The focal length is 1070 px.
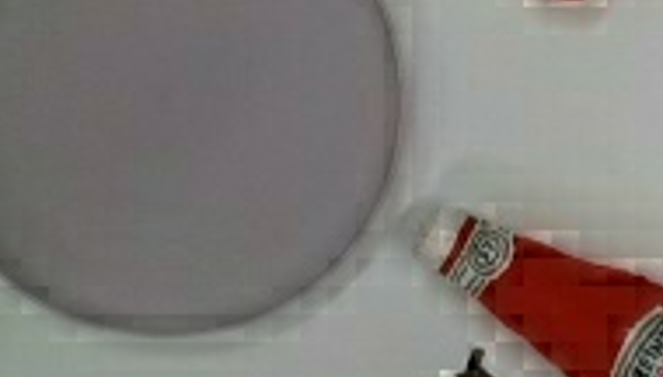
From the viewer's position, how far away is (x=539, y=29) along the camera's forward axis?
1.748ft

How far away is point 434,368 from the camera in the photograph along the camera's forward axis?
1.731ft

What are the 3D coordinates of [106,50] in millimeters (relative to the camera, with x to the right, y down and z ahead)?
(-102, -63, 513)

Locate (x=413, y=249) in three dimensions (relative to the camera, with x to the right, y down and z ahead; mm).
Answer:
(41, 30, 532)

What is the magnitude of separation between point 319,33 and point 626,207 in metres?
0.17

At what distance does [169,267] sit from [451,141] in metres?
0.15

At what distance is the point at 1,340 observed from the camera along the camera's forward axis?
54.3 centimetres

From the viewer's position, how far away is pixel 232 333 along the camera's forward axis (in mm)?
535

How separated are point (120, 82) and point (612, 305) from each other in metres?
0.25

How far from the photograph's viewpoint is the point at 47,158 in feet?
1.69

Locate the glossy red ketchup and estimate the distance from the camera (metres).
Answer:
[629,347], 0.495 metres

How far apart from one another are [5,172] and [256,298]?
0.13m

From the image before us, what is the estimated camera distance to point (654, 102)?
527 millimetres

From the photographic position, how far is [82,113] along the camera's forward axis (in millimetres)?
515

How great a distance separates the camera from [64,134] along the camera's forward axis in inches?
20.29
